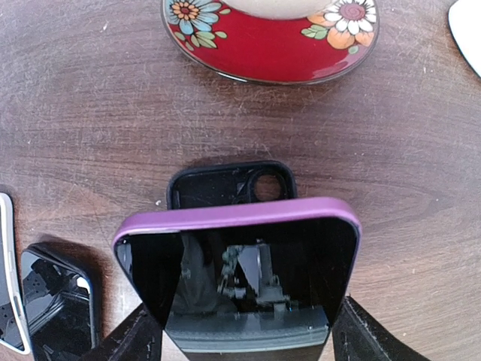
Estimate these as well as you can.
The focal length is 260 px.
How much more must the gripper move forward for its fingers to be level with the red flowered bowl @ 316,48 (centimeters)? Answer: 11.3cm
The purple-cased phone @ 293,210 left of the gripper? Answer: no
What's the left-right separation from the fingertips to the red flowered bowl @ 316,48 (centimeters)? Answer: right 4.7cm
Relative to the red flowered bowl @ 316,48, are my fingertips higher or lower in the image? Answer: lower
